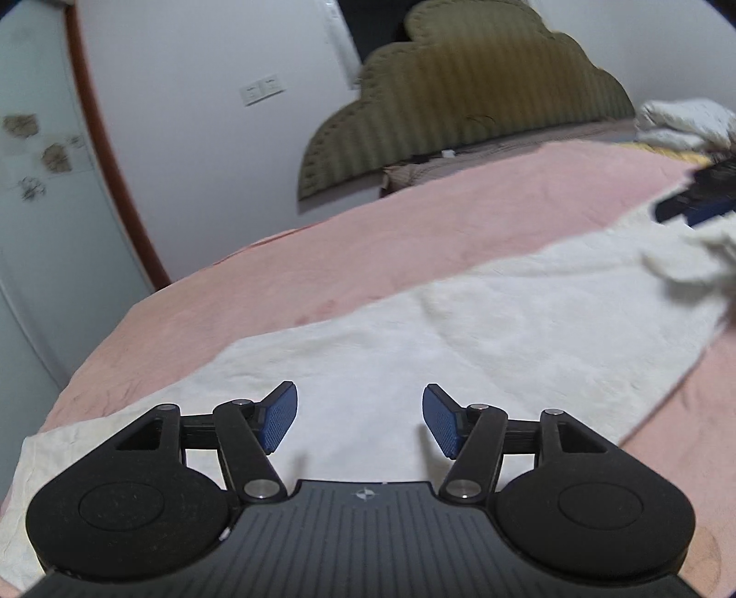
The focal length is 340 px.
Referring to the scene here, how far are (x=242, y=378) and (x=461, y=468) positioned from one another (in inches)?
8.80

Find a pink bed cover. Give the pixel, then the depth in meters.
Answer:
(414, 221), 0.502 meters

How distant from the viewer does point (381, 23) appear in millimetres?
1228

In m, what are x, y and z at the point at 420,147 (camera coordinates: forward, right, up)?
(1.402, 0.254, 0.728)

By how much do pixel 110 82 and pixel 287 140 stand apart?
1.000m

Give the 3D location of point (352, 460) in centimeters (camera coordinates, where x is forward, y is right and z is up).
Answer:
(16.7, -0.6, -7.7)

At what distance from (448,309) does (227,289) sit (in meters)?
0.379

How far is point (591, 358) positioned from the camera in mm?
170

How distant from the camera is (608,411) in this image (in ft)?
0.468

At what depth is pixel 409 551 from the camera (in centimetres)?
4.7

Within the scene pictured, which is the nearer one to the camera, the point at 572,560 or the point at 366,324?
the point at 572,560

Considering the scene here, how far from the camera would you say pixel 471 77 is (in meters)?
1.286

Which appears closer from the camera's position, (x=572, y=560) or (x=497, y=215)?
(x=572, y=560)

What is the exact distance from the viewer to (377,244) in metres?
0.467

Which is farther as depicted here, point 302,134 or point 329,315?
point 302,134

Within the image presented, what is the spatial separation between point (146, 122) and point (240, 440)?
1719mm

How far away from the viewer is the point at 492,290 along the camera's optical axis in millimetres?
265

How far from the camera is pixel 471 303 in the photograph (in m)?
0.258
